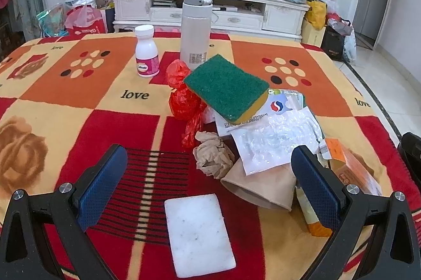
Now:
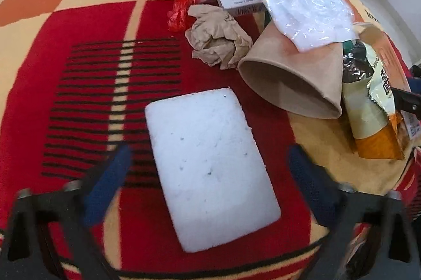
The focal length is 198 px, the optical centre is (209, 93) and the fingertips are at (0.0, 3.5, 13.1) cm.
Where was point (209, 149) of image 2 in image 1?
[197, 227]
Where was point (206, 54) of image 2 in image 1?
[204, 170]
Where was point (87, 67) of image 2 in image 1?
[123, 165]
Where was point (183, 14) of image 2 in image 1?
[192, 136]
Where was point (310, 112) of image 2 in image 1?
[272, 206]
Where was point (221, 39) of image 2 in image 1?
[213, 162]
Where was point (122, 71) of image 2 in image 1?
[150, 173]
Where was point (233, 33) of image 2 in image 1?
[220, 160]
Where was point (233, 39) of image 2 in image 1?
[220, 163]
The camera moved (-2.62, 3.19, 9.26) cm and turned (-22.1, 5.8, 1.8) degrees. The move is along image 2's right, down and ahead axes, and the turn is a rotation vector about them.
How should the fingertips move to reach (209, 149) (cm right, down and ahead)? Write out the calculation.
In image 1: (197, 227)
Lens distortion: noticeable, but triangulation still works here
With the camera's turn undone = (197, 227) rotated by (22.1, -5.8, -1.8) degrees = (182, 136)
Parallax in x = 182 - 209 = -27 px
Pixels from centre = 182 - 209 = -27 px
Depth = (focal length * move right - pixels from centre * move ahead) / parallax = (198 * (-2.62) - (-27) * 9.26) / (-27) = (-518.76 - (-250.02)) / (-27) = -268.74 / (-27) = 10.0 cm
Right of the camera = (x - centre x) * depth / focal length = (209 - 209) * 10.0 / 198 = 0.0 cm
Down from the camera = (y - centre y) * depth / focal length = (149 - 93) * 10.0 / 198 = 2.8 cm
From the fingertips = (right, down, depth) - fingertips = (0.0, 2.8, 10.0) - (0.0, 3.5, 13.1) = (0.0, -0.7, -3.1) cm
Between the fingers? maybe
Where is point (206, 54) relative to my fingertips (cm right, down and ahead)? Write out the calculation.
In image 1: (204, 170)
Lens distortion: too large to triangulate
Depth ≈ 15.2 cm
Right of the camera = (x - centre x) * depth / focal length = (206 - 209) * 15.2 / 198 = -0.2 cm
Down from the camera = (y - centre y) * depth / focal length = (54 - 93) * 15.2 / 198 = -3.0 cm
From the fingertips = (right, down, depth) - fingertips = (-0.2, -3.0, 15.2) - (0.0, 3.5, 13.1) = (-0.2, -6.5, 2.1) cm
Between the fingers? no
